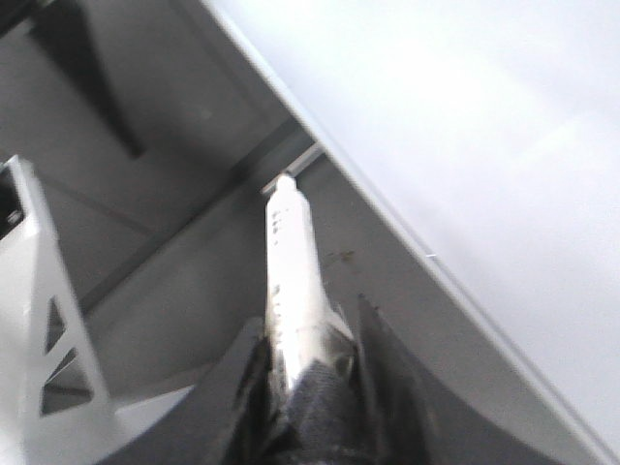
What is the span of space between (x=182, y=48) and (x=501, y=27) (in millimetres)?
771

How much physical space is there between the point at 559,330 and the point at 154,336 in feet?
3.926

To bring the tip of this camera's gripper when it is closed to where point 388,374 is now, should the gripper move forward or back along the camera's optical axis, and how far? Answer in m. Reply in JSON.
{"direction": "back", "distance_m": 0.029}

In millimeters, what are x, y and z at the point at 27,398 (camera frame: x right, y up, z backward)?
(-288, -183, -496)

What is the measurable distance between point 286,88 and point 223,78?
1.866ft

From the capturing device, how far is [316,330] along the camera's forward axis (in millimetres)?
113

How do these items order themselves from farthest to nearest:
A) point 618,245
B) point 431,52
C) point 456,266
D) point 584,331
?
point 456,266 → point 431,52 → point 584,331 → point 618,245

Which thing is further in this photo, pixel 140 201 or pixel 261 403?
pixel 140 201

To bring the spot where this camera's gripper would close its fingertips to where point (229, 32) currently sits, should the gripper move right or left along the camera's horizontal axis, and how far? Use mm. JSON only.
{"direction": "left", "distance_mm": 96}

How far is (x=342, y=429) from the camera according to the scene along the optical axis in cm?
8.9

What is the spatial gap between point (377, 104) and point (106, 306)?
1276 mm

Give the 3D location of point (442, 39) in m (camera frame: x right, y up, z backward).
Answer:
(0.085, 0.115, -0.303)

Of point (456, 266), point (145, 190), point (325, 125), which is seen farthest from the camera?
point (145, 190)

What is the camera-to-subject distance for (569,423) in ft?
1.068

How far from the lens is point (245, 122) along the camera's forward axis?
1.185m

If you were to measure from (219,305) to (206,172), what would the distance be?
1.169 feet

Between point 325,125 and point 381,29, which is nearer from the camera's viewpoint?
point 381,29

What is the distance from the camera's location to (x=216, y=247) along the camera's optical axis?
4.432 ft

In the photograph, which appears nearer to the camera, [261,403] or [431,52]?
[261,403]

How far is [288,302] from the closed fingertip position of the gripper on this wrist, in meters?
0.014

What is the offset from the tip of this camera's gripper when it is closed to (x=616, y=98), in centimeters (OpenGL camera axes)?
(14.1, 8.9, -10.7)

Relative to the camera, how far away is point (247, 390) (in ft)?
0.273

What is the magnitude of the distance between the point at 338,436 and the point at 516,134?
240 mm

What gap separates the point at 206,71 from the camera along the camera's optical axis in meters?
0.989

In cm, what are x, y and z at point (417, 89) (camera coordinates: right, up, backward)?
(7.7, 9.3, -33.7)

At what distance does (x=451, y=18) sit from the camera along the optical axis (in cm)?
29.4

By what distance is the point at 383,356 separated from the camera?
0.092 m
